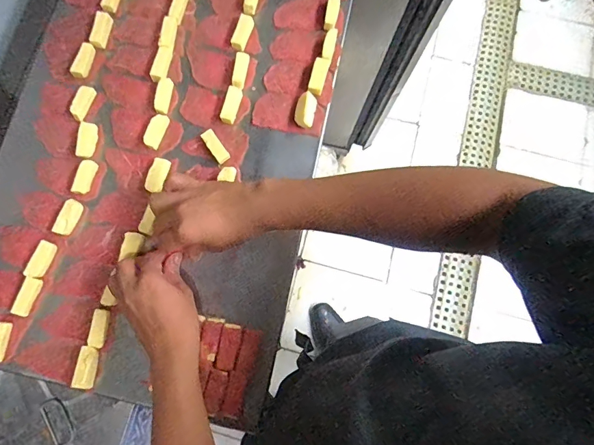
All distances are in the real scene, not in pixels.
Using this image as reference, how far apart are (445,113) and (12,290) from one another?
1.637 m

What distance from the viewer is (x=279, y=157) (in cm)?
55.2

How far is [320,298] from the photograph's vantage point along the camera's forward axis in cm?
143.7

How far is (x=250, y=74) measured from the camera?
1.900ft

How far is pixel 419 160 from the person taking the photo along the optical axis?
1.632m

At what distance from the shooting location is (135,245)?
1.633 ft

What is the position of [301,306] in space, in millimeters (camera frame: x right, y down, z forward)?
(12, 296, 1423)

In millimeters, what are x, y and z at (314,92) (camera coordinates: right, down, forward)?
(23, -181, 563)

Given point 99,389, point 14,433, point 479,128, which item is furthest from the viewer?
point 479,128

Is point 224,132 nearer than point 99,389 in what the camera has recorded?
No

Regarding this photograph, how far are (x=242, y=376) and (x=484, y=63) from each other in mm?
1801

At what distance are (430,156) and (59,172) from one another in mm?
1398

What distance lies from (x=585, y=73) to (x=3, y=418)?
2.266 m

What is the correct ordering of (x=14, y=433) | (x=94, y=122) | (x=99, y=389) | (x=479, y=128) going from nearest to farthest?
(x=99, y=389), (x=94, y=122), (x=14, y=433), (x=479, y=128)

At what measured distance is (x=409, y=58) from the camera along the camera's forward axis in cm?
89.7

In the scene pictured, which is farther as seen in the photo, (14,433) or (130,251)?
(14,433)

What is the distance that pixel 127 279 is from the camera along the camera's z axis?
1.431ft

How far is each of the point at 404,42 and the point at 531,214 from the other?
0.652 m

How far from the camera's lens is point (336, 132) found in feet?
4.180

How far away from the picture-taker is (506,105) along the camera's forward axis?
1772mm

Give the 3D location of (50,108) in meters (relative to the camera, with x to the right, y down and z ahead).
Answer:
(-0.349, -0.162, 0.547)

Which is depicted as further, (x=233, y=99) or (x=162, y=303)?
(x=233, y=99)

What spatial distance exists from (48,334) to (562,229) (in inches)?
21.31
